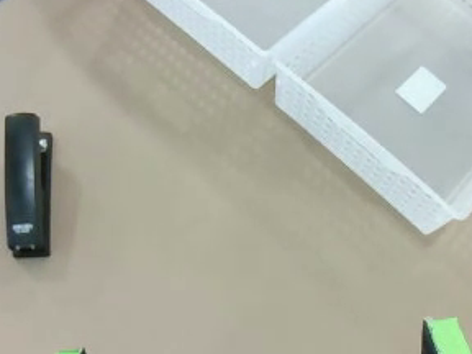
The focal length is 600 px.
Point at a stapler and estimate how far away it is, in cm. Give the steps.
Pixel: (25, 184)
Edges: (27, 113), (27, 256)
Span in the image = 256 - 113 = 143 px
True span ~ 12.0 cm
Depth = focal length * true span / span in the image = 600 * 12.0 / 143 = 50.3 cm
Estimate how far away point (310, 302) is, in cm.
49.3
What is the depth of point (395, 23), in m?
0.621
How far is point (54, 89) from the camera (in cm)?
56.4
